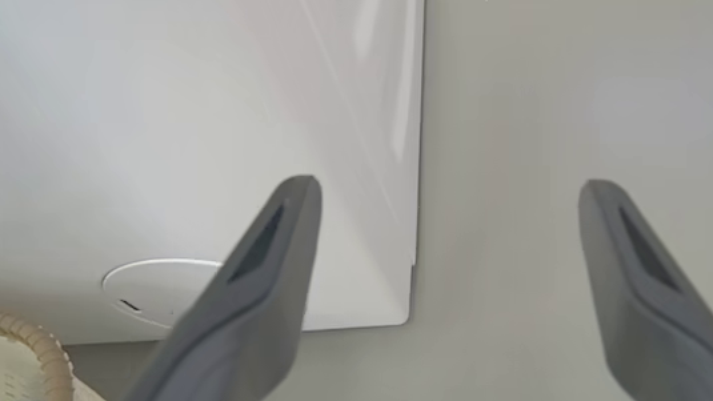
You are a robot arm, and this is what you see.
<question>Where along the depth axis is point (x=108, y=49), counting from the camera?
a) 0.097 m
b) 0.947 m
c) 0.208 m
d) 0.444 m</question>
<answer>c</answer>
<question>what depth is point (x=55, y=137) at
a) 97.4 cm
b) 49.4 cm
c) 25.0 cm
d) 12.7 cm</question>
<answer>c</answer>
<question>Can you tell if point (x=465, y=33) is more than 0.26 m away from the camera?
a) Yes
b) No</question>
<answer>a</answer>
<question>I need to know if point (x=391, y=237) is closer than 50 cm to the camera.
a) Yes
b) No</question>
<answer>a</answer>
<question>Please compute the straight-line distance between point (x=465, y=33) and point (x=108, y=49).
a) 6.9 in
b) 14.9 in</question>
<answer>b</answer>
